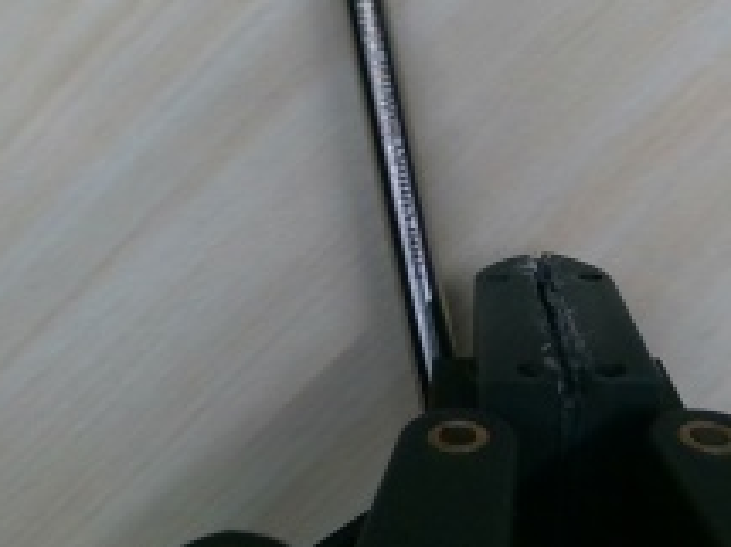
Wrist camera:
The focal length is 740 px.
Point [508, 426] lies at roughly 7.2 cm from the camera.
The estimated distance from point [566, 161] to point [188, 307] is 6.5 cm.
Seen from the camera, point [345, 412] lies at a depth of 11.6 cm.
In camera coordinates, point [246, 307] has a depth of 12.1 cm.
Point [161, 222] sits 12.5 cm from the camera.
The straight-line distance between point [494, 225] and point [345, 412] is 3.8 cm.
Taking depth into account, point [246, 307] and point [161, 222] are 2.0 cm apart.
In camera coordinates, point [566, 161] has a depth of 11.6 cm.
